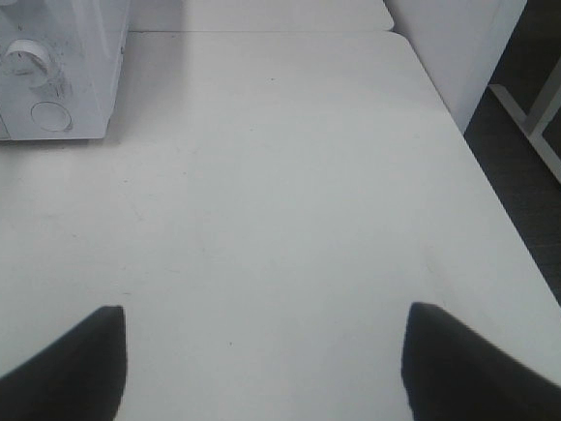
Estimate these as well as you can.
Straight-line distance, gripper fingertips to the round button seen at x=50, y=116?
Approx. 42.8 centimetres
